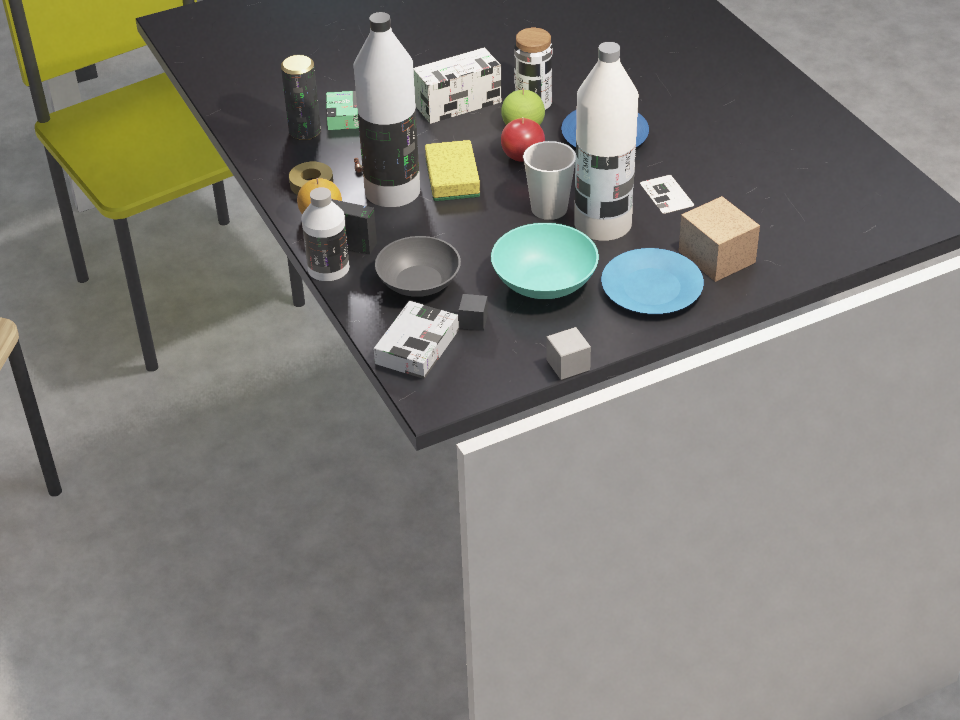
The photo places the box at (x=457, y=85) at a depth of 2.69 m.
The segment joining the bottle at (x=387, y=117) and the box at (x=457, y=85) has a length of 0.29 m.
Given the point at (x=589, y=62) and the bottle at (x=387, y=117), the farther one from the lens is the point at (x=589, y=62).
